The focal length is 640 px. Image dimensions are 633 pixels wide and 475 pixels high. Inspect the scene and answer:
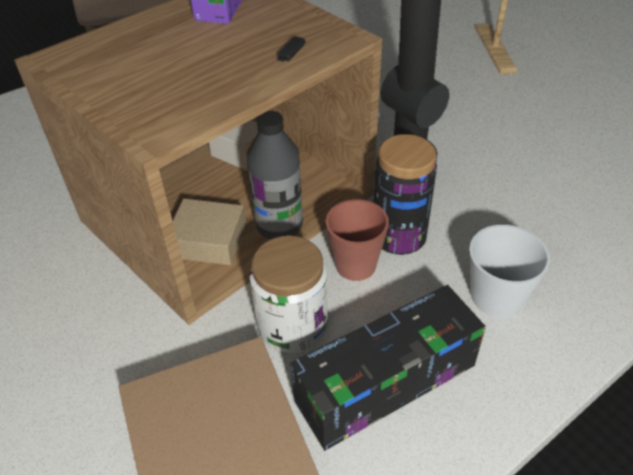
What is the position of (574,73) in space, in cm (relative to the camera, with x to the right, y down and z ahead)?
(45.8, -29.2, 111.4)

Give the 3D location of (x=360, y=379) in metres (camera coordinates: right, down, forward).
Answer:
(0.042, 0.136, 0.614)

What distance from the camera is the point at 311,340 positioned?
0.716 m

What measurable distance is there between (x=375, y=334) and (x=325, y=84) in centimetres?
35.1

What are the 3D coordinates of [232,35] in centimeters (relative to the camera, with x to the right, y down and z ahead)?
(-9.5, -22.9, 73.8)

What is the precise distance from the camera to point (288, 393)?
692 mm

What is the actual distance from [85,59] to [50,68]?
3.7 centimetres

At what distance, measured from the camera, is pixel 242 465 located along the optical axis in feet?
1.933

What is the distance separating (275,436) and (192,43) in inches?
17.05

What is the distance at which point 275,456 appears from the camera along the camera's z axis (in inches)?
23.37

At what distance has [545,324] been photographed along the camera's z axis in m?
0.744

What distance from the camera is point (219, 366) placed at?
662 mm

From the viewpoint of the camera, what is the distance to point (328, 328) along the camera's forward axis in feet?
2.459

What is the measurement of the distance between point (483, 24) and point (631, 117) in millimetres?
347

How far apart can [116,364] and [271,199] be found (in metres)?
0.256

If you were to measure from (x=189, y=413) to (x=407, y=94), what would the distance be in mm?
470

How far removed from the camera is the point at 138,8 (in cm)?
203.8

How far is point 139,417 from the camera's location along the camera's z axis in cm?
62.6
